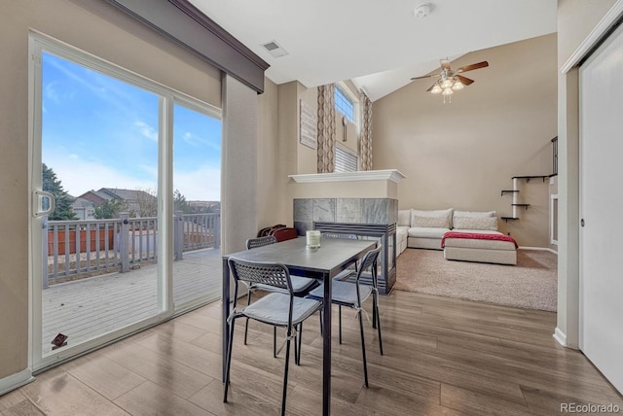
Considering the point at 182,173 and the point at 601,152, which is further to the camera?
the point at 182,173

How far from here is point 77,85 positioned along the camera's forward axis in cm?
196

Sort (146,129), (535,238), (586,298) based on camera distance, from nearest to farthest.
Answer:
(586,298)
(146,129)
(535,238)

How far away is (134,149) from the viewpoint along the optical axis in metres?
2.41

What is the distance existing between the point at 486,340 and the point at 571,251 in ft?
2.94

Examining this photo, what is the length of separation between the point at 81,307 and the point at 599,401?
3.98m

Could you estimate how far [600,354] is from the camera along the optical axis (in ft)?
5.30

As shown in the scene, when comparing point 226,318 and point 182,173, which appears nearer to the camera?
point 226,318

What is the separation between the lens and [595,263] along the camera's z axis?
5.48 feet

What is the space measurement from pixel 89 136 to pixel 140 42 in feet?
2.82

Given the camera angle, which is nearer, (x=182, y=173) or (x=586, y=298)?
(x=586, y=298)

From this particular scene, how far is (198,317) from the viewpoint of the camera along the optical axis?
2.49m

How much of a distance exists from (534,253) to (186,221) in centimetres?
678

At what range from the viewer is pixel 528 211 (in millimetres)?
6012

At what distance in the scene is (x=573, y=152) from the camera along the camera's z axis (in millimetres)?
1859

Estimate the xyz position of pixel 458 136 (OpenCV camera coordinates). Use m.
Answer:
(3.72, -1.82, 6.66)

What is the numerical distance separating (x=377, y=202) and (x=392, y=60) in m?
1.75

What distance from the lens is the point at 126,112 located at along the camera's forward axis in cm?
232

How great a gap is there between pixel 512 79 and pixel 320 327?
7.29 metres

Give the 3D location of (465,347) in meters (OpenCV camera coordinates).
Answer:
(1.13, 1.02, 1.92)

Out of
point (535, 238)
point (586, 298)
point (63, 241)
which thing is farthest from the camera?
point (535, 238)

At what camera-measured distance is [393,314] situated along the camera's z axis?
8.21 feet

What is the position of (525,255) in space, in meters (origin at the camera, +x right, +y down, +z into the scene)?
(4.36, 0.96, 5.35)
